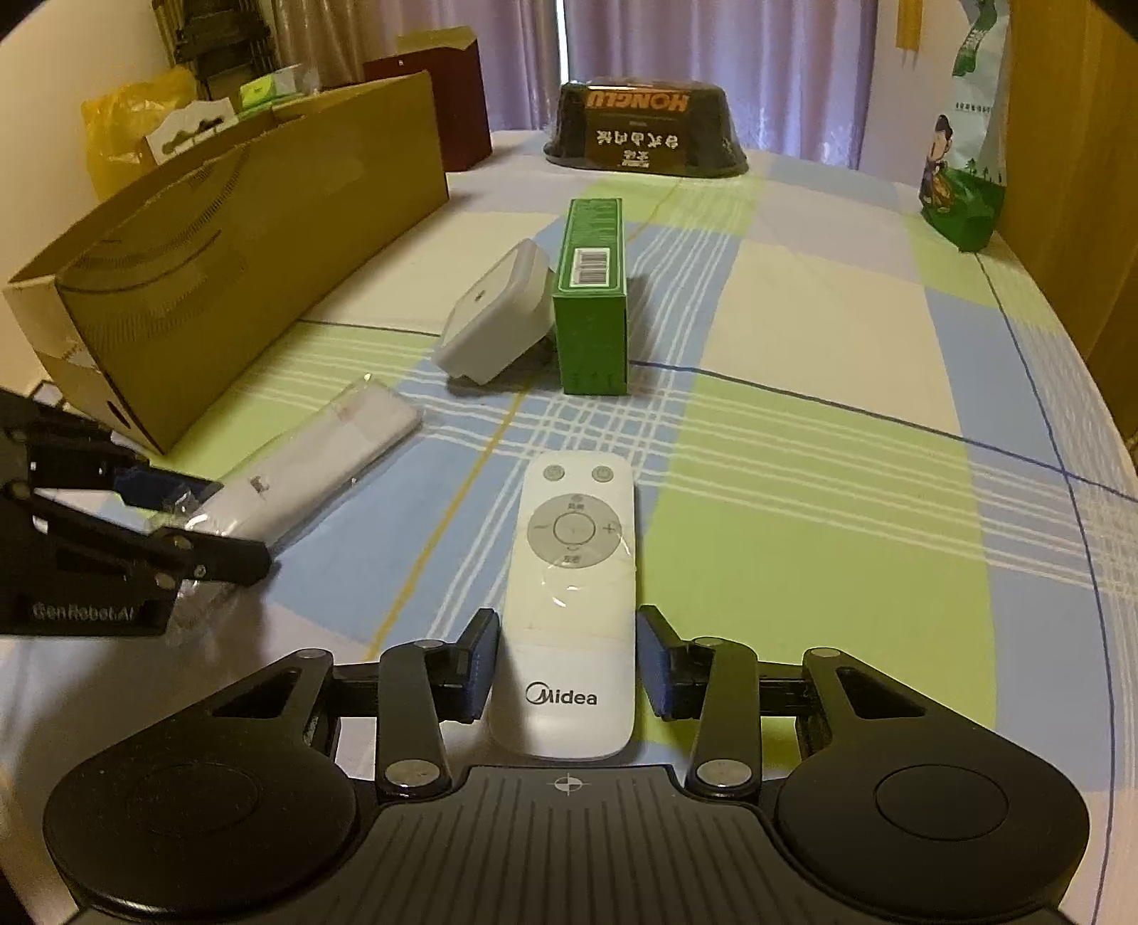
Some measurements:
Q: Which would a lidar pulse from the camera bounce back from later: the white Midea remote or the green pack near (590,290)?
A: the green pack
Q: In a depth map where nearer surfaces are rendered brighter, which of the green pack or the white Midea remote would appear brighter?
A: the white Midea remote
Q: To reach the tall green snack bag near (966,181) from the image centre, should the gripper move away from or towards the image's left edge?
A: away from
